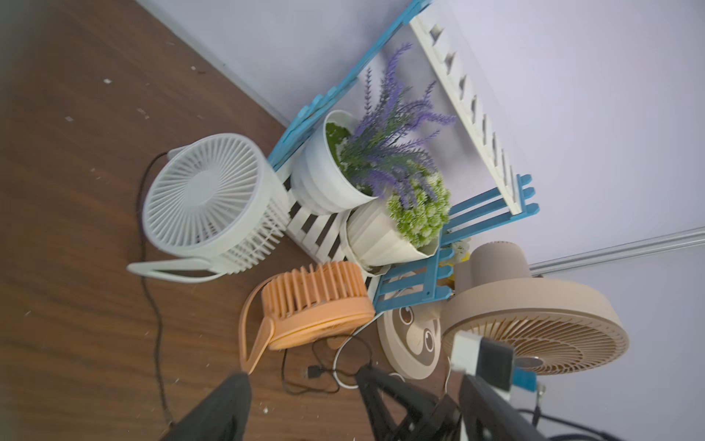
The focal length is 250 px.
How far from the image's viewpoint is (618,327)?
0.909 ft

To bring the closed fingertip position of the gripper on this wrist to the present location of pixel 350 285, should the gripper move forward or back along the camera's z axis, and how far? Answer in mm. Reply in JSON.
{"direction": "forward", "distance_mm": 178}

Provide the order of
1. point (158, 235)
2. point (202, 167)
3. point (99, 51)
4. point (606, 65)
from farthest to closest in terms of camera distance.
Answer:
point (606, 65) → point (99, 51) → point (202, 167) → point (158, 235)

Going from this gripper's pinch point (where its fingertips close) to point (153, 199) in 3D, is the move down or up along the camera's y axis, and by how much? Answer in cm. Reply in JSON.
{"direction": "up", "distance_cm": 8.5}

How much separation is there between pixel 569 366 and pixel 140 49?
2.467 ft

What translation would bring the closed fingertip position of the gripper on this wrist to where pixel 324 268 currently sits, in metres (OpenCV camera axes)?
(-0.032, -0.016, 0.184)

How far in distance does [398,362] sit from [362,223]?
9.78 inches

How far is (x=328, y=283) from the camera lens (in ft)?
0.893

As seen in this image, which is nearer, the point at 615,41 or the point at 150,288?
the point at 150,288

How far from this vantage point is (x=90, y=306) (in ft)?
0.771

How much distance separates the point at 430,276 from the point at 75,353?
1.361 ft

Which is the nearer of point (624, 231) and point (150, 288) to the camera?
point (150, 288)

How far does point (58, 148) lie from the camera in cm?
25.8

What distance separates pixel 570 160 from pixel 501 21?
30.4 centimetres

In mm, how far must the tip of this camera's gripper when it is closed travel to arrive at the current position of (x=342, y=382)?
362

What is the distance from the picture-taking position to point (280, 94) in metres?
0.442

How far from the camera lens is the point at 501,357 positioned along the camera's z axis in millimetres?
204

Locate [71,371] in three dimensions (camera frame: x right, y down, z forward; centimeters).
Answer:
(-24.4, 10.9, 21.3)

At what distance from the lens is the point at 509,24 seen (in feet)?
1.124

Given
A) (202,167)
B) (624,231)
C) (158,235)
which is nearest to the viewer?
(158,235)

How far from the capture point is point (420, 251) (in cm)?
41.9

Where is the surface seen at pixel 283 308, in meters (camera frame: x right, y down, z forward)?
(-0.074, 0.073, 0.265)

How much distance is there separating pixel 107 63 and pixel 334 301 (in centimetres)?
41.0

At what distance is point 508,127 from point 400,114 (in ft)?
0.900

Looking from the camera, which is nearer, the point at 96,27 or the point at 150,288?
the point at 150,288

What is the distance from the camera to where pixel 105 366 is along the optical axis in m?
0.228

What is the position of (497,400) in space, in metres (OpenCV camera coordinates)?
(0.044, 0.047, 0.075)
